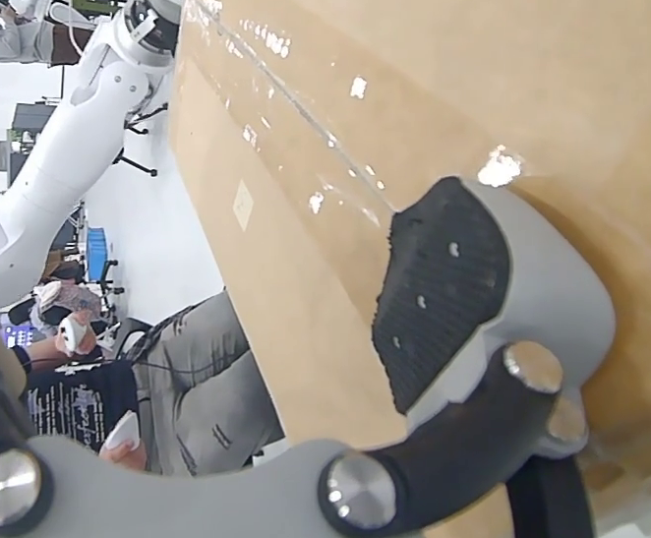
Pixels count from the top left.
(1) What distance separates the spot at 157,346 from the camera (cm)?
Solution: 114.5 centimetres.
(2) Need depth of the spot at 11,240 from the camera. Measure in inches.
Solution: 18.2 inches.
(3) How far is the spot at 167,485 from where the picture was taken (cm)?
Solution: 6.4 centimetres.
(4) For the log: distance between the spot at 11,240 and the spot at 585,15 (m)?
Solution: 0.542 metres.
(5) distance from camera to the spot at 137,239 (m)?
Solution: 3.665 metres.
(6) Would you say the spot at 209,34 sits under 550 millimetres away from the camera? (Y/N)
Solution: Y.
